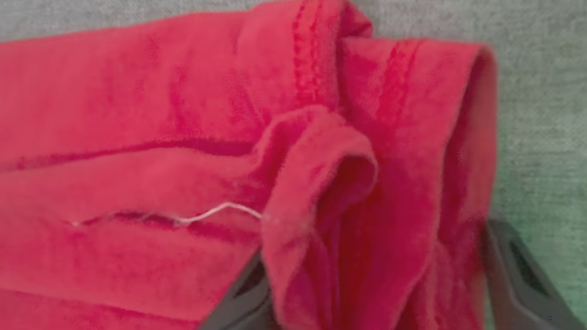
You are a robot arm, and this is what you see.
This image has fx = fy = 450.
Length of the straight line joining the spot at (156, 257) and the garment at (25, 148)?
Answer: approx 5.3 cm
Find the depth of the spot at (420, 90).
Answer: That's 8.4 cm.
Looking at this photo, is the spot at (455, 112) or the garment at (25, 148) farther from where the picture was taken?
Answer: The garment at (25, 148) is the more distant one.
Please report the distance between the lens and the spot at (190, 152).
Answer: Depth: 10.6 cm.
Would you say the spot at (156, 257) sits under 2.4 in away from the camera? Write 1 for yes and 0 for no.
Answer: 0
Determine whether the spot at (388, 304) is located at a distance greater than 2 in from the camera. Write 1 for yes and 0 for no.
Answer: 1
